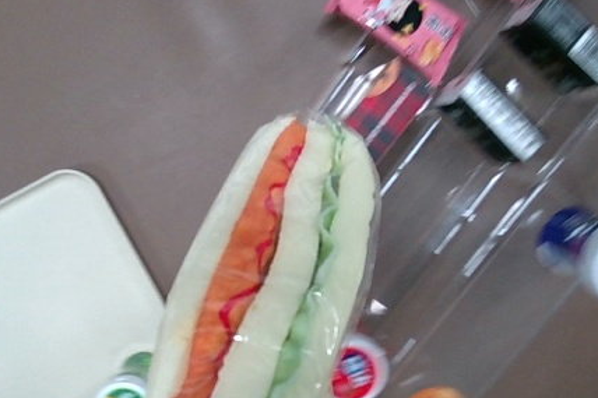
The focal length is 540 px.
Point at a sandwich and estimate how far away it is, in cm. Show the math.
Location: (259, 305)
Edge pixels: (168, 299), (343, 343)
Span in pixels = sqrt((343 - 168)**2 + (343 - 299)**2) = 180 px
Real span ~ 5.0 cm
Depth = focal length * real span / span in pixels = 540 * 5.0 / 180 = 15.0 cm
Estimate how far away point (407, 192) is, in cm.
52.7
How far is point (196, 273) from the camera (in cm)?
15.1
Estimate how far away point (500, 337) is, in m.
0.572
